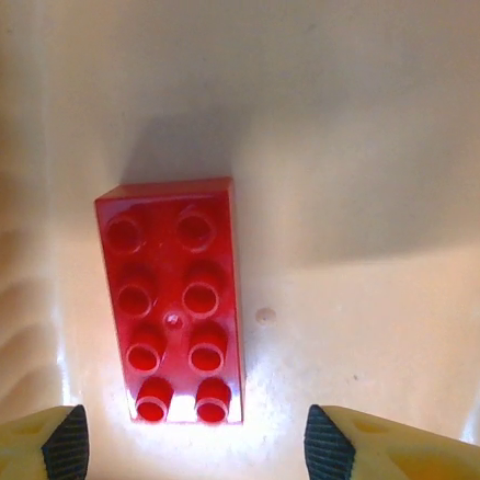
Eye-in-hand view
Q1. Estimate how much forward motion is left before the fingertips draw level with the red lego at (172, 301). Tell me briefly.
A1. 23 millimetres from the fingertips.

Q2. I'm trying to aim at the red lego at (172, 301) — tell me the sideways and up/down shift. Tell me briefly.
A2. Move the gripper 6 millimetres left and 18 millimetres up.

